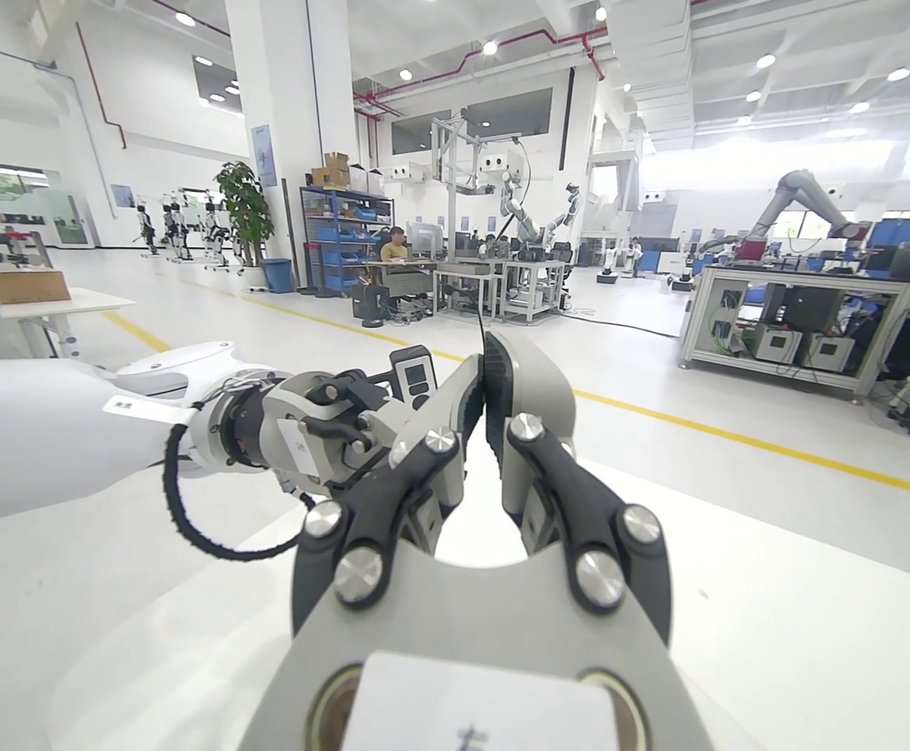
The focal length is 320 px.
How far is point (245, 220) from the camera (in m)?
4.542
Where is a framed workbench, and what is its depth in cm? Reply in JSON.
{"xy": [790, 319], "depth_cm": 272.2}
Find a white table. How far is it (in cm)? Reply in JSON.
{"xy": [767, 640], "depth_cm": 33.8}
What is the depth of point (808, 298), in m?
2.632
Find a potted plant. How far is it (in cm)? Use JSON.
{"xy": [239, 193], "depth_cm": 441.2}
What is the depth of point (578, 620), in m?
0.053
